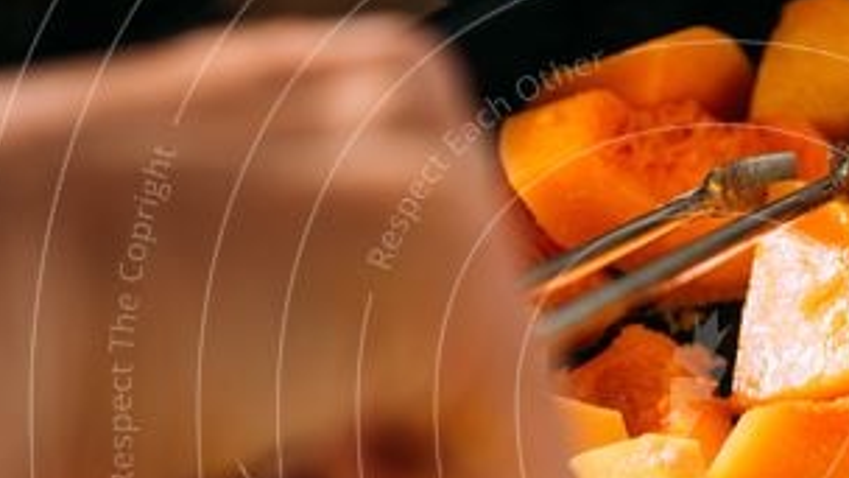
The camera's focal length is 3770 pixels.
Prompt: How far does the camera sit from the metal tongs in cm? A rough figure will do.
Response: 85

